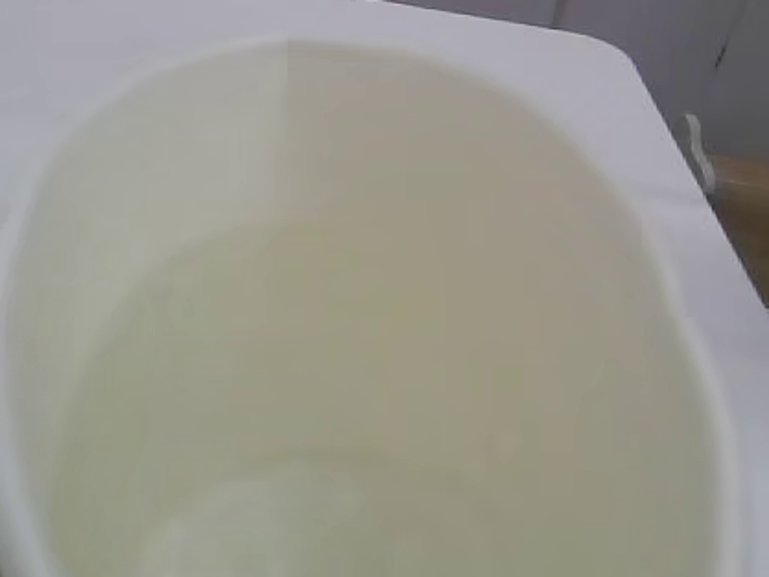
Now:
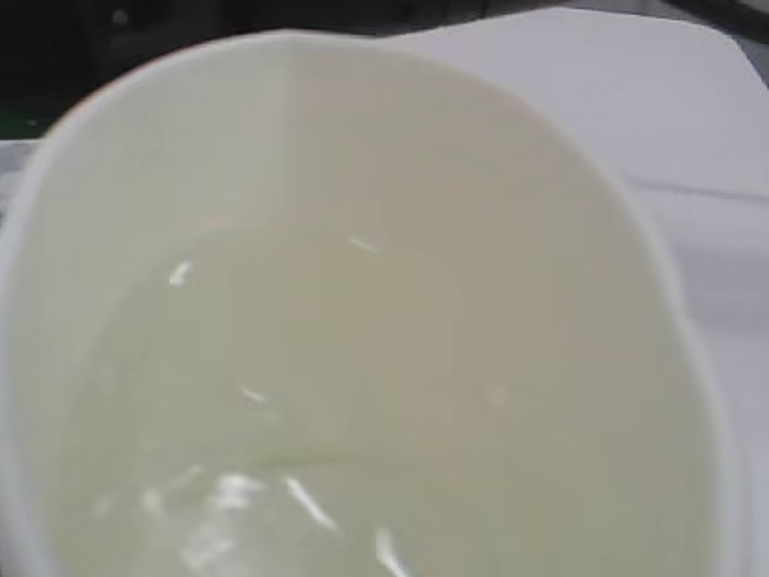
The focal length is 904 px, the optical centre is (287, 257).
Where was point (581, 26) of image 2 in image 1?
[480, 34]
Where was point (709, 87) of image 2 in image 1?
[598, 102]
